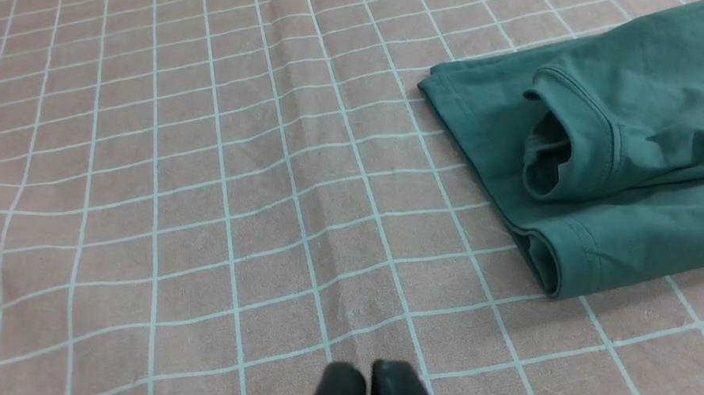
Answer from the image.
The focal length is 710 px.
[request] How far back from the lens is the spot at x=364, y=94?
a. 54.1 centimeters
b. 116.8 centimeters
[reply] a
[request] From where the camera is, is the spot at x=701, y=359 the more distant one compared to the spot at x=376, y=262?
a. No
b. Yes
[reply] a
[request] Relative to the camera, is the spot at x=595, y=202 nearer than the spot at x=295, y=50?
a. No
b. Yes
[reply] b
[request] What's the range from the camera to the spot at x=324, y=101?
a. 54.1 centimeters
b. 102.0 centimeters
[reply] a
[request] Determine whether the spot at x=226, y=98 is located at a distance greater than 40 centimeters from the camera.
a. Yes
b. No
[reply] a
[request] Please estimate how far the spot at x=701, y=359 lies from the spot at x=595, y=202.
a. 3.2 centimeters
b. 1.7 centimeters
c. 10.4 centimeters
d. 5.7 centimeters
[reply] c
